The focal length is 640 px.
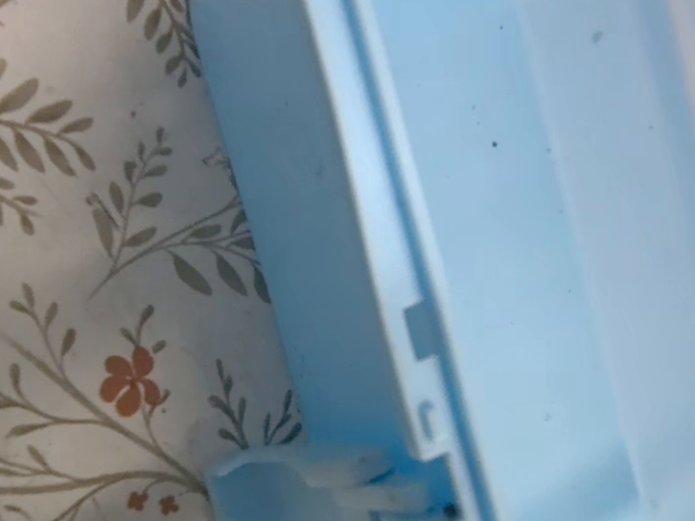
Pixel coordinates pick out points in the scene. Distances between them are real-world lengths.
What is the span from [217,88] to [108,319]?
0.171ft

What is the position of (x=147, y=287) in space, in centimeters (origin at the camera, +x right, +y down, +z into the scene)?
(-4.3, 0.6, 13.6)

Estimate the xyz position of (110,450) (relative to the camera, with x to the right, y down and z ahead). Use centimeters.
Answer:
(-4.9, 3.7, 12.5)

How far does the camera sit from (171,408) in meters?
0.13

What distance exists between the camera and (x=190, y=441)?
13.5 centimetres

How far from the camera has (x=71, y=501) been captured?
120 millimetres

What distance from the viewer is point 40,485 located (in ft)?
0.39

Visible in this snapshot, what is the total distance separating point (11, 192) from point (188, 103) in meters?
0.04

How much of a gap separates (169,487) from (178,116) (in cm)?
7.6

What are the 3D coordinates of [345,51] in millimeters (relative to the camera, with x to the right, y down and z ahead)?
(-1, -22, 80)

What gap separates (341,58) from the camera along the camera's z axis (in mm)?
80

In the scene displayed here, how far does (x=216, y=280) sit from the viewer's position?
14.5 cm

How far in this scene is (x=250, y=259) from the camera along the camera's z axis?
0.15m

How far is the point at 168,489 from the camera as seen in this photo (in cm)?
13.0

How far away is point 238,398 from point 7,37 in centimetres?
8.3

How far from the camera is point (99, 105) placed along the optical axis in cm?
13.9
